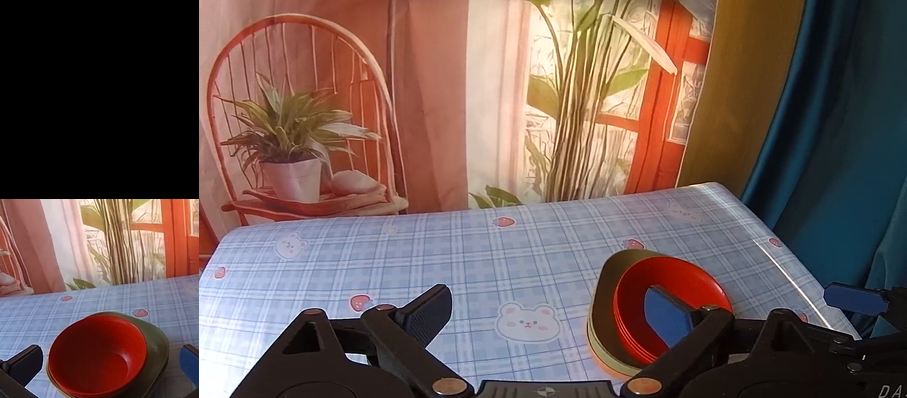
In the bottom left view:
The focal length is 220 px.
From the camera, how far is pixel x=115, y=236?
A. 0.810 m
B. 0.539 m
B. 0.539 m
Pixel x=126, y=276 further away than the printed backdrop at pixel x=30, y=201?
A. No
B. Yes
B. Yes
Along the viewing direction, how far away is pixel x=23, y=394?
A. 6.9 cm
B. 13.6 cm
A. 6.9 cm
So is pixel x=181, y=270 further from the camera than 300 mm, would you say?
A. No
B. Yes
B. Yes
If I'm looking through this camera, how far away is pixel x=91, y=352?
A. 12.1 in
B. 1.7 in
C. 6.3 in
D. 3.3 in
A. 12.1 in
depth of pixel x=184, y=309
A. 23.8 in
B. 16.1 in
B. 16.1 in
